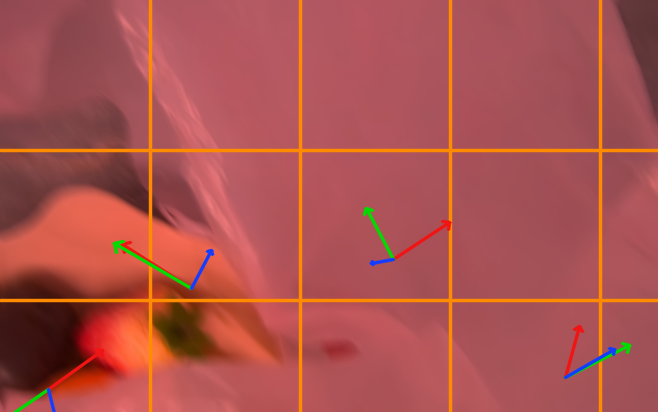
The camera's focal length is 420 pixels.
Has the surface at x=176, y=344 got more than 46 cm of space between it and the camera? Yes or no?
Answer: No.
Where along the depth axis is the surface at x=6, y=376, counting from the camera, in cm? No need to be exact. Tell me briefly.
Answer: About 21 cm from the camera.
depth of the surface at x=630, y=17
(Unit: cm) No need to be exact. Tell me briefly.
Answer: 33 cm, roughly.
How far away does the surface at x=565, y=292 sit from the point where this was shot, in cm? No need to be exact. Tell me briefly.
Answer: That's 31 cm.
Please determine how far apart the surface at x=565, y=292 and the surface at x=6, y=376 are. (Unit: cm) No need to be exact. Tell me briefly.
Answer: About 35 cm, straight-line.
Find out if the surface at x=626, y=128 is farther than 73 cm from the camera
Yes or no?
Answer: No.
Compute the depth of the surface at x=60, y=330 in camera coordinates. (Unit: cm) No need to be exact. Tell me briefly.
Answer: The camera is 23 cm from the surface at x=60, y=330.
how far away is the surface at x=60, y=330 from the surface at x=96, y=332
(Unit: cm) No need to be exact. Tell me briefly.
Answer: 3 cm
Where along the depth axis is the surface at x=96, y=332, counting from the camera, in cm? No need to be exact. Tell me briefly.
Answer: About 22 cm from the camera.
